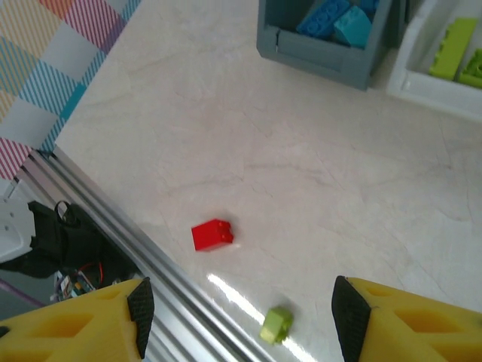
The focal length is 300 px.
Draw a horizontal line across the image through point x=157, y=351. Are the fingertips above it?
yes
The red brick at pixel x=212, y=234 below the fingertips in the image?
no
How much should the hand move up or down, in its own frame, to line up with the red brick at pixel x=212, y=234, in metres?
down: 0.148 metres
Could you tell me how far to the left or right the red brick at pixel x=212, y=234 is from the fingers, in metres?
left: 0.034 metres
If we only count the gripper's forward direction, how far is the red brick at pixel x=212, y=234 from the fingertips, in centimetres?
23.3 centimetres
